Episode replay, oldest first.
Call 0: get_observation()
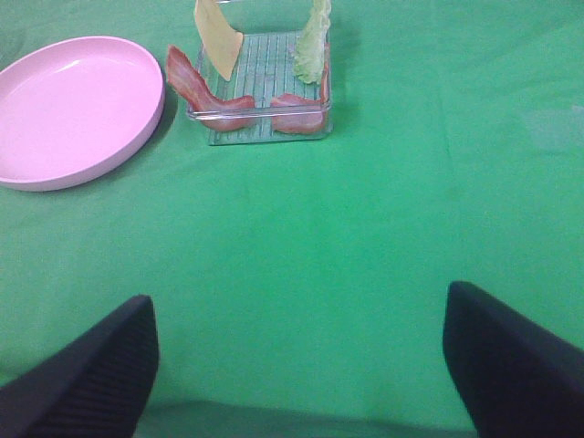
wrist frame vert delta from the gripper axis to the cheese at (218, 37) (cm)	up: 6.1
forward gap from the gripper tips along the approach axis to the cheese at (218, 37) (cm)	42.2
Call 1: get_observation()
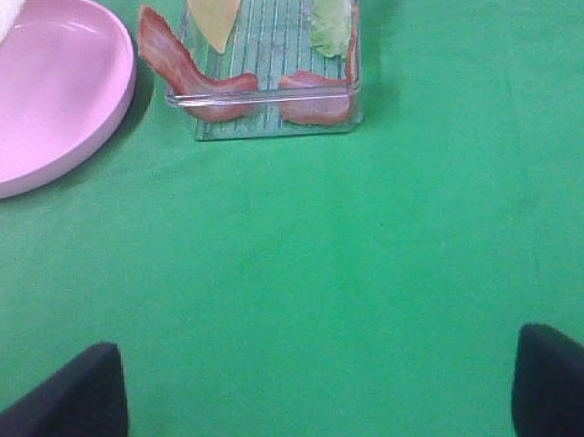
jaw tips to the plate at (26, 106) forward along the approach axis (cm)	37.9
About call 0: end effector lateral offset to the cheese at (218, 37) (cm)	left: 7.0
